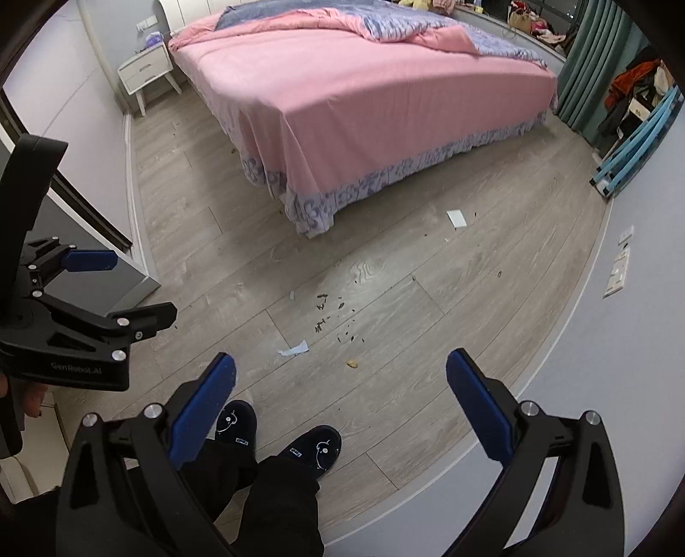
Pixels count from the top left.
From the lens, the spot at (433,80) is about 0.472m away.
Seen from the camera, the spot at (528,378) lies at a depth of 0.625m.
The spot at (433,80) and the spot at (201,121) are 1.294m apart.
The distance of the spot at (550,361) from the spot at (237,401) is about 0.962m.
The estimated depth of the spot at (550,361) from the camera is 0.623m.
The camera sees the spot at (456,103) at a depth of 0.587m.
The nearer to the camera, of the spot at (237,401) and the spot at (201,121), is the spot at (237,401).
